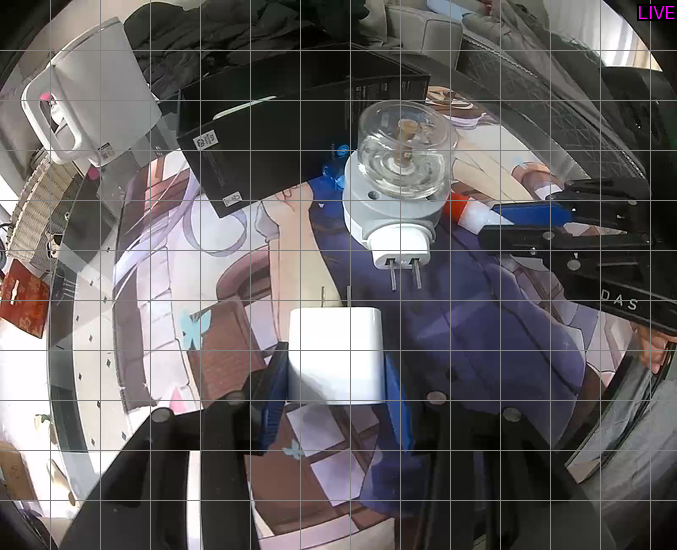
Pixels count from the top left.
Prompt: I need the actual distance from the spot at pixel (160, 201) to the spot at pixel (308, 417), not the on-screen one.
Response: It's about 8.2 in.

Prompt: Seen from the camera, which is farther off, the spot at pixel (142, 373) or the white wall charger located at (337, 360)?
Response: That would be the spot at pixel (142, 373).

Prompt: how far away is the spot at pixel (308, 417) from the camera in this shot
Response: 4.5 in, roughly.

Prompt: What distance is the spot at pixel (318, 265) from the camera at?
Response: Close to 5.9 in.

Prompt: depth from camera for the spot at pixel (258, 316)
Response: About 5.4 in.

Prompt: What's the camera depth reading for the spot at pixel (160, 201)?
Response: Its depth is about 7.2 in.

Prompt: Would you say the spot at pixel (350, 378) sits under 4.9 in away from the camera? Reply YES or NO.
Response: YES.

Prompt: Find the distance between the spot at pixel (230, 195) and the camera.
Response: About 6.1 in from the camera.

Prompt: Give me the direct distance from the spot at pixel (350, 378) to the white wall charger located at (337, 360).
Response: About 0.4 in apart.

